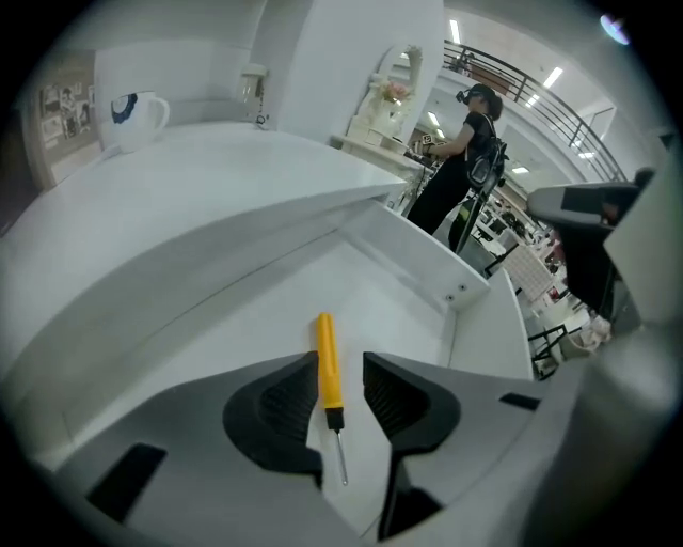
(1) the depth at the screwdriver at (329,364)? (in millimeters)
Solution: Its depth is about 139 mm.
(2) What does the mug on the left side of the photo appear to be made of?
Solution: Ceramic, it appears
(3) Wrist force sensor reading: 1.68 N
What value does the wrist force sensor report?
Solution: 1.68 N
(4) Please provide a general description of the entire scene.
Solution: An open white drawer containing a screwdriver with a yellow handle is seen between the dark-tipped jaws of a gripper. A white mug stands on the white surface to the left, and a person in dark clothing wearing a headset and a backpack stands in the background near a mirror and flowers. Beyond them is a large indoor space with an upper-level railing and ceiling lights.
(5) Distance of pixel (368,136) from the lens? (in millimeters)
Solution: 774 mm or so.
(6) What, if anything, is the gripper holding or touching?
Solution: The gripper does not appear to be holding anything; its jaws are open on either side of a yellow-handled screwdriver.
